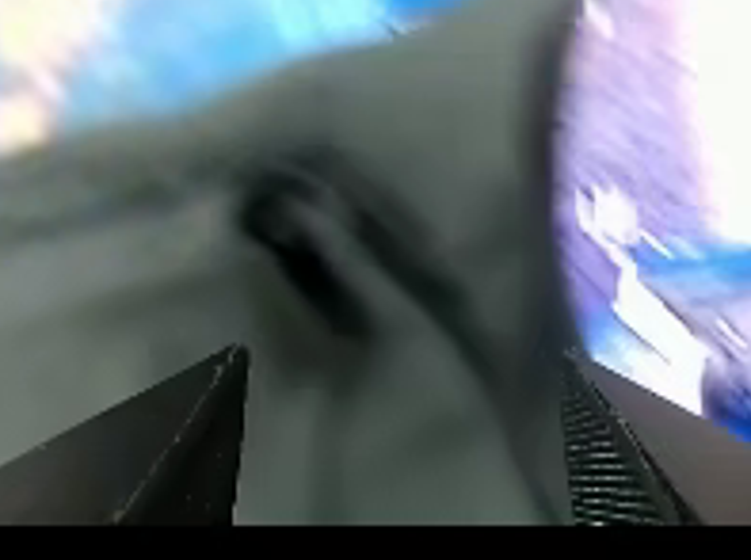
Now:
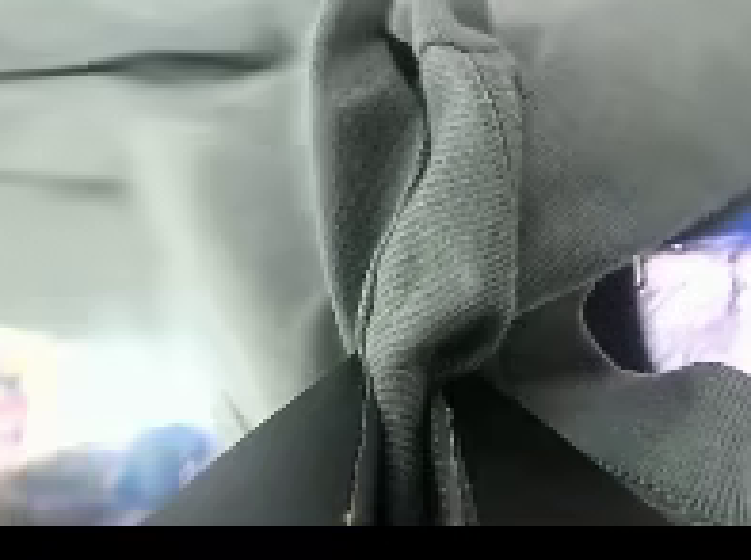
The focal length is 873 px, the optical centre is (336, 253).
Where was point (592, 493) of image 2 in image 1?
on the gripper
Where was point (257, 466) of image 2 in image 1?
on the gripper
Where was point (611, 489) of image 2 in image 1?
on the gripper
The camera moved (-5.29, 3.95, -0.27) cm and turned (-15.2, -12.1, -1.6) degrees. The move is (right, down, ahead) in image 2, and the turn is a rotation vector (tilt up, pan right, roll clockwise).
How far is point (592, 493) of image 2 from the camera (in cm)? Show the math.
Same point in image 1: it moves with the camera, so can't triangulate
Depth ≈ 11.0 cm
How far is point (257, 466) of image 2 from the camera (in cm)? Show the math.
Same point in image 1: it moves with the camera, so can't triangulate
Depth ≈ 11.6 cm
